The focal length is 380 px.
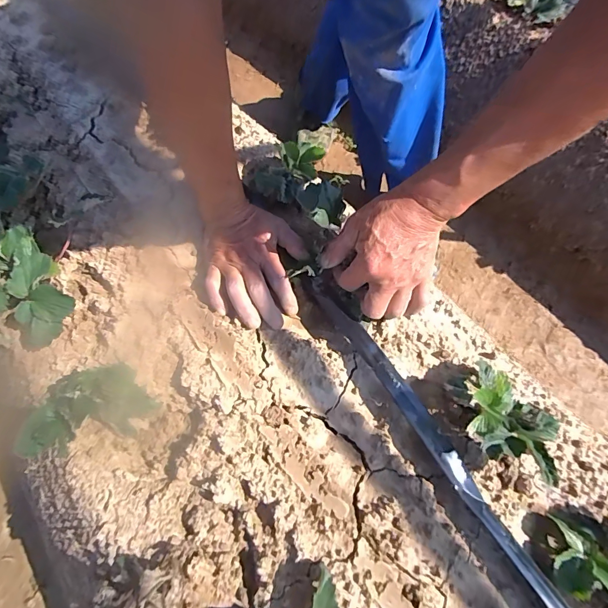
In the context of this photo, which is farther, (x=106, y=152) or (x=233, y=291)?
(x=106, y=152)

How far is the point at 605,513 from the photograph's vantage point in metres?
0.38

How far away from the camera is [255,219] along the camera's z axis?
447 millimetres

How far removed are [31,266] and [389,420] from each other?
396 millimetres

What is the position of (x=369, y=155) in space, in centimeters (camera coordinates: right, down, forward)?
(12.6, -29.6, 74.8)

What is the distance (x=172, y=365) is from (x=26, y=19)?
2.633 ft

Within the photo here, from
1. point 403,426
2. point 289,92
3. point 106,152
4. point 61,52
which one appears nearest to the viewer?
point 403,426

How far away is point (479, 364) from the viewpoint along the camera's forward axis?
0.43 m

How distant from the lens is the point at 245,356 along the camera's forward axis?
41.6cm

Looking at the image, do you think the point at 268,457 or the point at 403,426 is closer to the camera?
the point at 268,457

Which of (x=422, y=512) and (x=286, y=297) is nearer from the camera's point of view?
(x=422, y=512)

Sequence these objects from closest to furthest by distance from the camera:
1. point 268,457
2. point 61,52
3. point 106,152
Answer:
point 268,457 → point 106,152 → point 61,52

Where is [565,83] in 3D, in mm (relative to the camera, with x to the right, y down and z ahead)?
(179, -153, 270)

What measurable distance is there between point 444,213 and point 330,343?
7.17 inches

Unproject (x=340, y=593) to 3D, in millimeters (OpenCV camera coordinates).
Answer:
(28, 234, 327)

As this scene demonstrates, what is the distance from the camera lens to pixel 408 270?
387 millimetres

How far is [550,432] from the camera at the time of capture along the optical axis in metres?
0.37

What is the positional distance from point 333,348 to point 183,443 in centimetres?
18.6

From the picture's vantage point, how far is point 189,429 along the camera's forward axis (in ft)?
1.28

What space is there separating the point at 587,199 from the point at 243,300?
2.163ft

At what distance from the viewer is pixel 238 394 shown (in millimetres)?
395

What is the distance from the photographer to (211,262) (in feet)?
1.46

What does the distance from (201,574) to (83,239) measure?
0.38m
